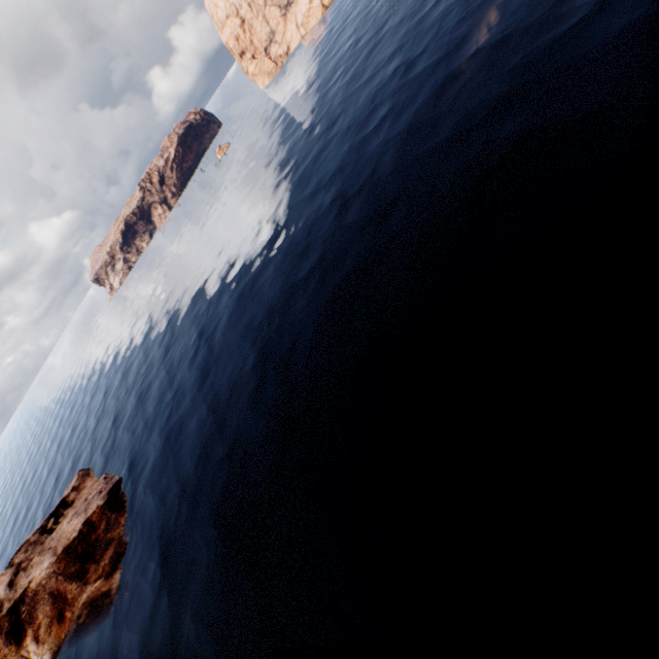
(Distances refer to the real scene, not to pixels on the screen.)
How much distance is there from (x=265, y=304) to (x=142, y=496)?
86.4 feet

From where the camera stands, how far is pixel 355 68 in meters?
52.9

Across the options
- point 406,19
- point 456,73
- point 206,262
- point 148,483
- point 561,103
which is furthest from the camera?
point 206,262

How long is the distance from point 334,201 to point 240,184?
45714 millimetres

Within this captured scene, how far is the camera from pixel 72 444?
7656cm

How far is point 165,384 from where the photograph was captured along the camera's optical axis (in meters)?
49.8

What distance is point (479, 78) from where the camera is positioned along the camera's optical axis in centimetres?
2812

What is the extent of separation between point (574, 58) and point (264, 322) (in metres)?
32.2

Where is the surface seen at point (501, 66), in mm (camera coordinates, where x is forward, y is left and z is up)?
(26688, -13969, 21308)

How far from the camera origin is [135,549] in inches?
1330

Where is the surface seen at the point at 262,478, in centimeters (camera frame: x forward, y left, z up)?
(2494, 510, -1126)

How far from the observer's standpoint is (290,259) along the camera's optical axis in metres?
38.3

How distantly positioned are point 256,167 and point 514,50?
54.5m

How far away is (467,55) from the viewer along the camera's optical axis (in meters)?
31.0

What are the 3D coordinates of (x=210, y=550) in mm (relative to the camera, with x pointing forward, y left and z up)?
(25391, 9164, -17020)

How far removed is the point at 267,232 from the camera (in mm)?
47969

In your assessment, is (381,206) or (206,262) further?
(206,262)

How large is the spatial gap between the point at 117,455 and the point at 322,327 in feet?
143

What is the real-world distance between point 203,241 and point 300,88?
41.1 m

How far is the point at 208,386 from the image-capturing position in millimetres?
38750

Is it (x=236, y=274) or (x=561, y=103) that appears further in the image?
(x=236, y=274)

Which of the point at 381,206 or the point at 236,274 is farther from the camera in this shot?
the point at 236,274

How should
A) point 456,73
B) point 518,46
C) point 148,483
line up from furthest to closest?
point 148,483 > point 456,73 > point 518,46
